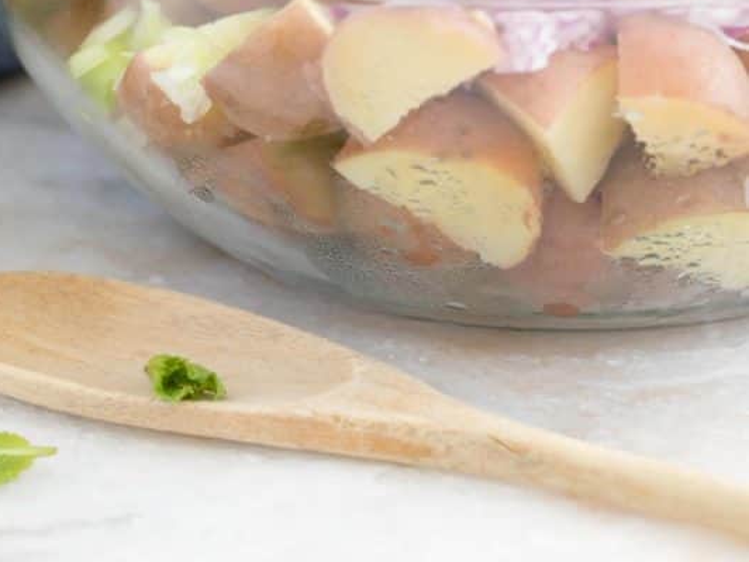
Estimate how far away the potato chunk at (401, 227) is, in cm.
96.5
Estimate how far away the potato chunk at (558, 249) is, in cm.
96.1
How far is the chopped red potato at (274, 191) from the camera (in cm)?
97.3
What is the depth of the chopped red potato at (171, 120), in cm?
97.9
